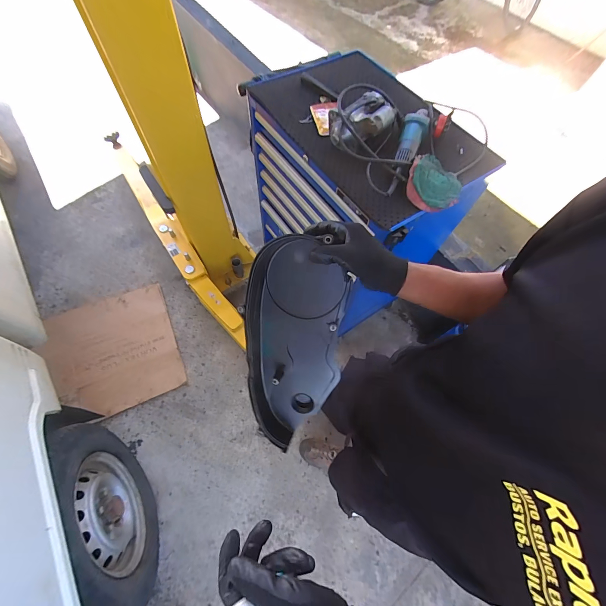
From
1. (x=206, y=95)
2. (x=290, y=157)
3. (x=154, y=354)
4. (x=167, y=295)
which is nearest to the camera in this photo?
(x=290, y=157)

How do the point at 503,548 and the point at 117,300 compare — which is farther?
the point at 117,300

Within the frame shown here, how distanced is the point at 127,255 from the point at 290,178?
1216 mm

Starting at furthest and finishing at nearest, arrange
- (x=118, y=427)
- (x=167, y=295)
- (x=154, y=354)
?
(x=167, y=295)
(x=154, y=354)
(x=118, y=427)

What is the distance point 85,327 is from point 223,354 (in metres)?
0.712

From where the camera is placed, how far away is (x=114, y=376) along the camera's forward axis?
140.2 centimetres

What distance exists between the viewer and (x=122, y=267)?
1.651 m

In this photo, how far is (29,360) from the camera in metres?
0.931

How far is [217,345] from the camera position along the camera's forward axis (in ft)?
4.957

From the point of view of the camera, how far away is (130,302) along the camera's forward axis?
1547mm

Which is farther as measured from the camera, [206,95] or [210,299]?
[206,95]

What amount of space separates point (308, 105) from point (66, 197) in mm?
1933

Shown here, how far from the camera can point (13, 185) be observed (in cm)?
170.0

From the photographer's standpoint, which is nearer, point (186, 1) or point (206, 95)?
point (186, 1)

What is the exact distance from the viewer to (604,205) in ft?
0.823

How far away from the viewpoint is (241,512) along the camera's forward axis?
1204mm

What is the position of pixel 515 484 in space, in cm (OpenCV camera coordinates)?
(15.7, 13.4, 21.5)

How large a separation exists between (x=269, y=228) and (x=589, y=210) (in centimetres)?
121.3

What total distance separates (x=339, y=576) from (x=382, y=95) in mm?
1684

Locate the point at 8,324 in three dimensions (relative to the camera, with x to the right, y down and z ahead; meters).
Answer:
(-0.957, 0.071, 0.946)

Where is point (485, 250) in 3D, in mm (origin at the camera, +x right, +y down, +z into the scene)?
(1228, -353, 1963)

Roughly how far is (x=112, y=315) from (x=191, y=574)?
120.3cm

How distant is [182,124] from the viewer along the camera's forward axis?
1008mm
